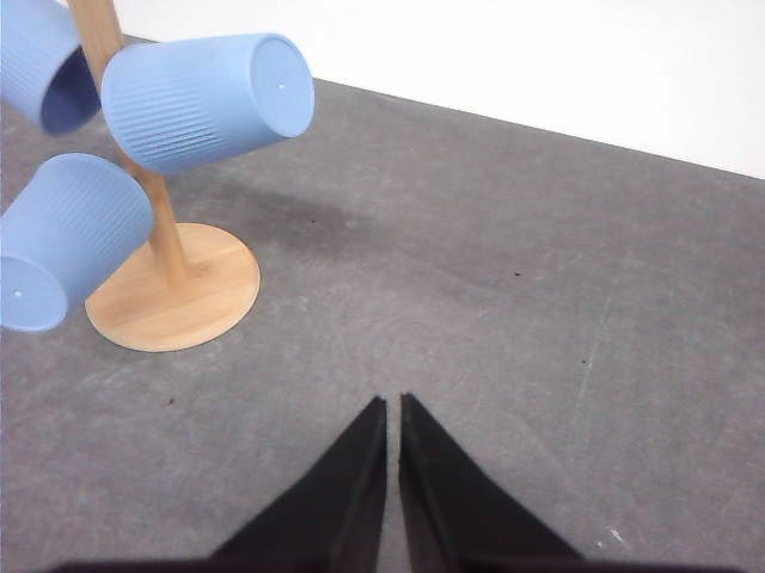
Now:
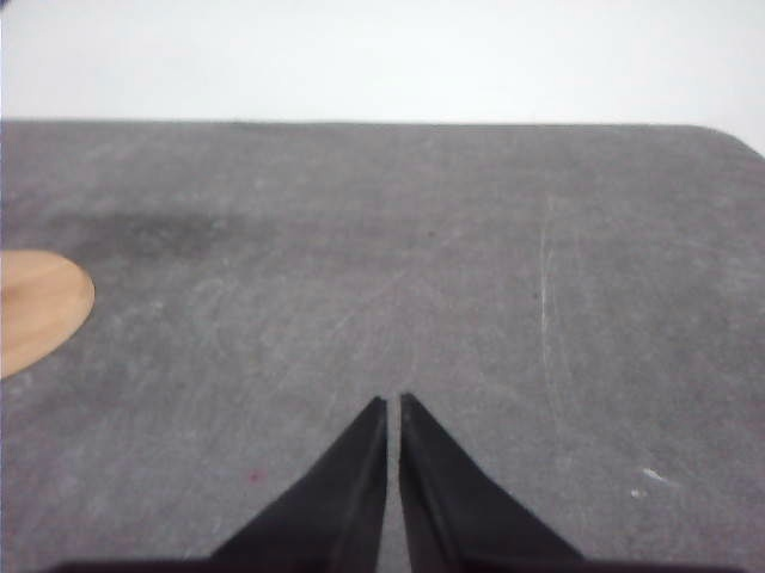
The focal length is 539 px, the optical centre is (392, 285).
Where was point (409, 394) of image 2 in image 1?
[469, 427]
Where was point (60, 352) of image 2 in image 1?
[239, 328]
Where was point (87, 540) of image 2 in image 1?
[261, 481]
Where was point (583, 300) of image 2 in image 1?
[620, 374]
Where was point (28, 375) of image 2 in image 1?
[219, 343]
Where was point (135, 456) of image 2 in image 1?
[289, 428]
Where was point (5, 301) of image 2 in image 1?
[202, 276]
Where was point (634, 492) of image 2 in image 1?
[599, 543]
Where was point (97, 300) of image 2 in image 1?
[262, 283]
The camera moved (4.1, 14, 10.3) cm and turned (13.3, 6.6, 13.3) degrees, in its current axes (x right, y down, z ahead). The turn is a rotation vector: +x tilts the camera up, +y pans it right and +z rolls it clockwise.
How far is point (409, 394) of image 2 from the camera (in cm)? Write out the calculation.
In image 1: (469, 427)
Lens distortion: small
Corrected for the turn = (469, 427) rotated by (-13.3, -6.6, -13.3) degrees = (459, 551)
Disparity in y = 551 − 394 = 157 px
Pixels from centre = 551 − 285 = 266 px
Depth = (focal length × move down − pixels from centre × move ahead) ÷ disparity = (539 × 14 − 266 × 10.3) ÷ 157 = (7546 − 2739.8) ÷ 157 = 4806.2 ÷ 157 = 30.6 cm
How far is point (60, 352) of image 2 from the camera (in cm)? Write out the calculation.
In image 1: (239, 328)
Lens distortion: small
Corrected for the turn = (239, 328) rotated by (-13.3, -6.6, -13.3) degrees = (190, 508)
Disparity in y = 508 − 352 = 156 px
Pixels from centre = 508 − 285 = 223 px
Depth = (focal length × move down − pixels from centre × move ahead) ÷ disparity = (539 × 14 − 223 × 10.3) ÷ 156 = (7546 − 2296.9) ÷ 156 = 5249.1 ÷ 156 = 33.6 cm
